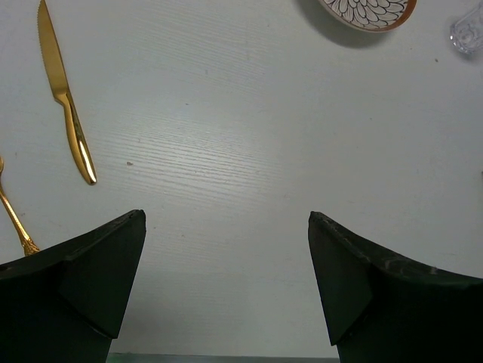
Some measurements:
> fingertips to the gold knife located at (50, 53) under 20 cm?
no
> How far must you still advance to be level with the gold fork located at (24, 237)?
7 cm
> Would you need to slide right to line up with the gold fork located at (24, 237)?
no
